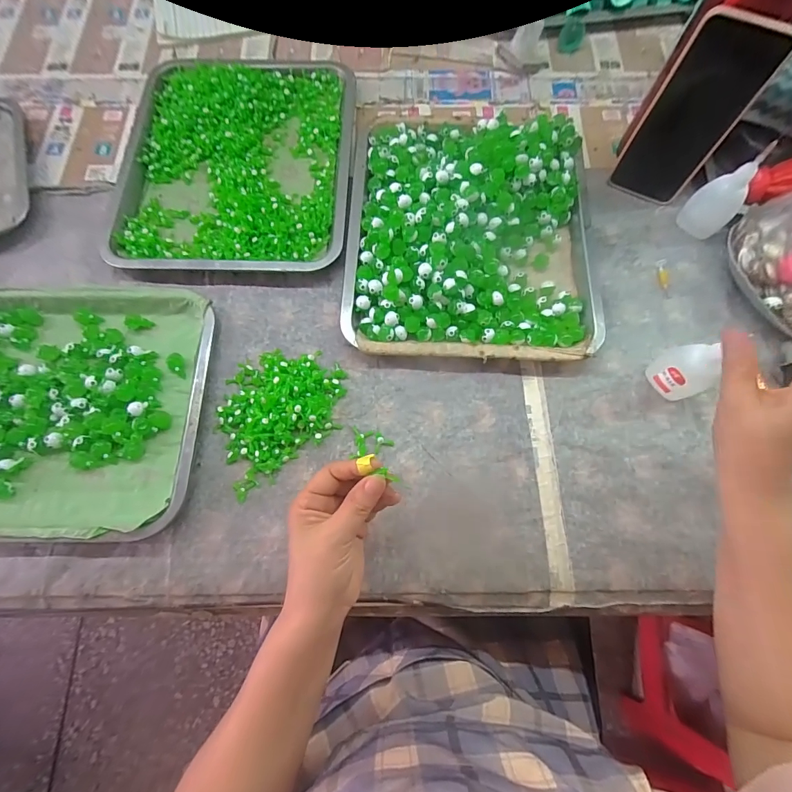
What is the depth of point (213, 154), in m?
0.450
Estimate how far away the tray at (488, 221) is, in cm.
41.5
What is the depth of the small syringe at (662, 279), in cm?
42.7
